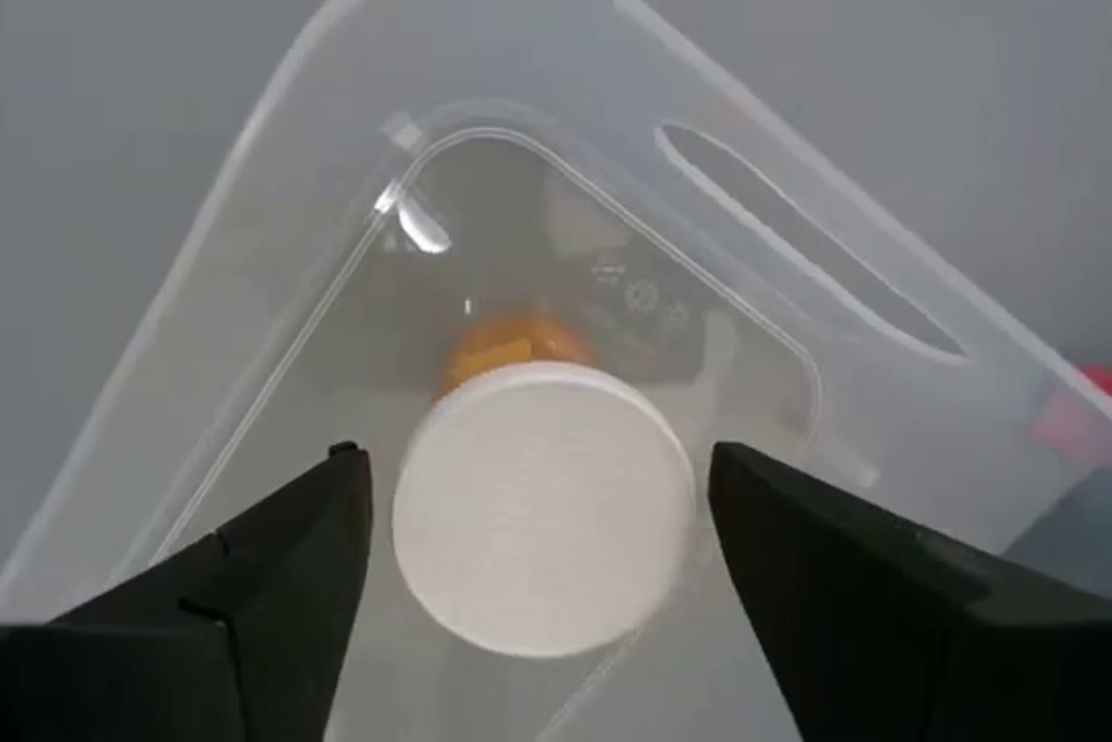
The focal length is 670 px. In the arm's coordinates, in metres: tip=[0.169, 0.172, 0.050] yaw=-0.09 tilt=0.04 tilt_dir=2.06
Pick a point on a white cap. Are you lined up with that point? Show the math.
White cap: pixel (544, 499)
Going straight down, the gripper lands at: (557, 479)
Gap right in the picture ≈ -0.002 m
Gap up in the picture ≈ 0.004 m
Picture right, in the arm's axes = (cos(yaw), sin(yaw)) = (cos(-0.09), sin(-0.09)) = (0.996, -0.090)
Picture up, in the arm's axes = (-sin(yaw), cos(yaw)) = (0.090, 0.996)
Move = gap right × picture right + gap up × picture up = -0.002 × (0.996, -0.090) + 0.004 × (0.090, 0.996) = (-0.002, 0.004) m
New position = tip + move = (0.169, 0.172) + (-0.002, 0.004) = (0.167, 0.176) m
Length of the move = √((-0.002)² + 0.004²) = 0.004 m
Lined up (within 0.02 m)? 0.004 < 0.02, so yes
